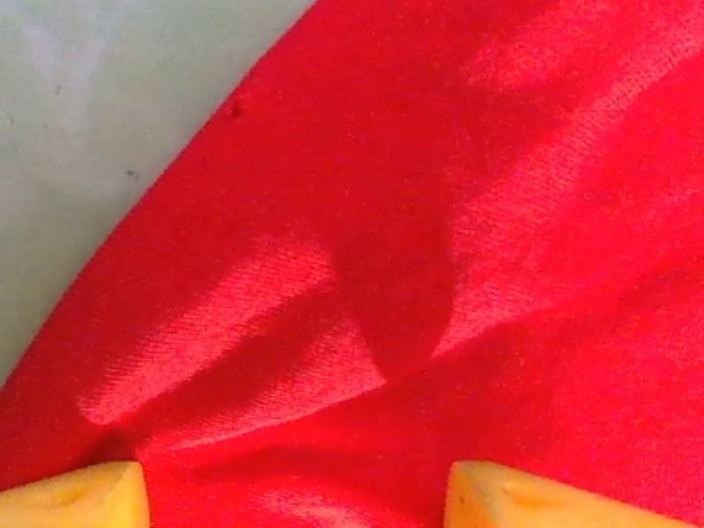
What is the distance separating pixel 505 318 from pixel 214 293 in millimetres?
39

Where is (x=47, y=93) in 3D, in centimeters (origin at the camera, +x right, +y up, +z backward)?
(-3.4, 1.9, -7.5)

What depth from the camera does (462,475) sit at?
0.291 feet

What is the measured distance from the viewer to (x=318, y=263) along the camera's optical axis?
8.6cm

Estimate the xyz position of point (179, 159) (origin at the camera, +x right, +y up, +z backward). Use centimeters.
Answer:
(-2.0, 1.2, -8.1)

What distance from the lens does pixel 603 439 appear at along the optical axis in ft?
0.34

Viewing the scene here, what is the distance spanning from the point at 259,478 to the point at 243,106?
0.05 meters

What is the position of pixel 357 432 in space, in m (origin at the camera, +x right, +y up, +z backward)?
(0.000, -0.022, -0.095)

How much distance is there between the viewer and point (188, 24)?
0.08 metres

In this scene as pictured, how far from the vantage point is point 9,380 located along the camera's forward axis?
3.26 inches

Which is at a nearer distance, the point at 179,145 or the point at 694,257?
the point at 179,145

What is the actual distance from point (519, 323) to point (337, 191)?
31 mm

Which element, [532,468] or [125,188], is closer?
[125,188]

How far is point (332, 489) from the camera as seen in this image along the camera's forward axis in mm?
94

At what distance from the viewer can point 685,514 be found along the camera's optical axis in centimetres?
11.1

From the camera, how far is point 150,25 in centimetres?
7.5

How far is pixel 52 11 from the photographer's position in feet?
0.24

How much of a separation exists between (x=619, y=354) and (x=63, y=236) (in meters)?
0.07

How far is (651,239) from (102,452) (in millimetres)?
77

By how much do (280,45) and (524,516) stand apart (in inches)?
2.29
